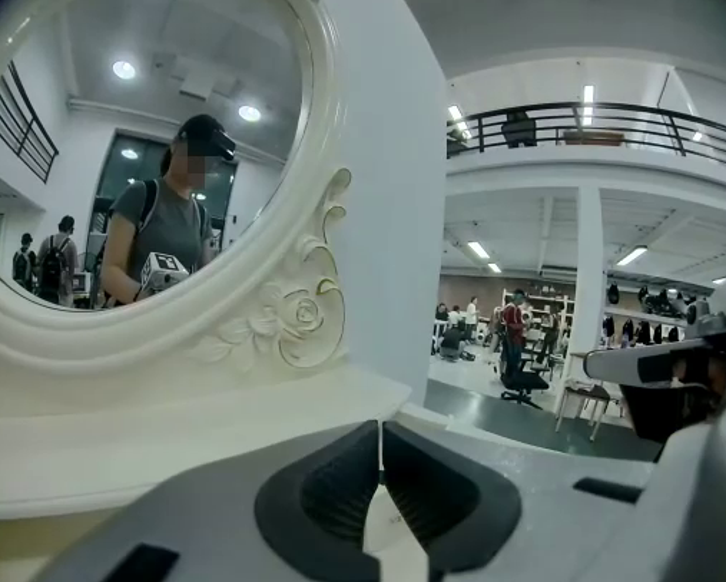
Which would the camera see as farther away: the spot at pixel [226, 436] or the spot at pixel [251, 237]?
=> That would be the spot at pixel [251, 237].
Which would the camera see as farther away: the spot at pixel [361, 167] or the spot at pixel [516, 351]?
=> That would be the spot at pixel [516, 351].
Which would the camera see as farther away: the spot at pixel [531, 281] or the spot at pixel [423, 217]?
=> That would be the spot at pixel [531, 281].
